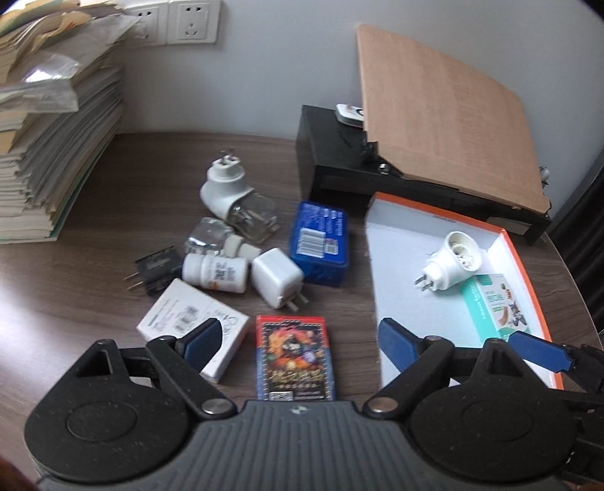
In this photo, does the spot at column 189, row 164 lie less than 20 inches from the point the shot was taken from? Yes
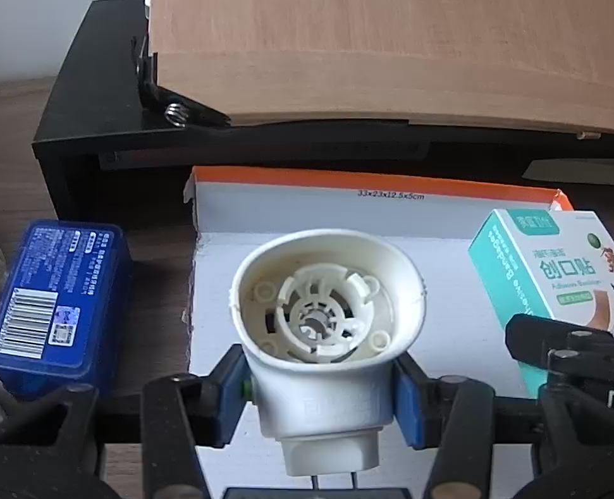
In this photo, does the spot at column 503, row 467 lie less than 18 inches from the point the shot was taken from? Yes
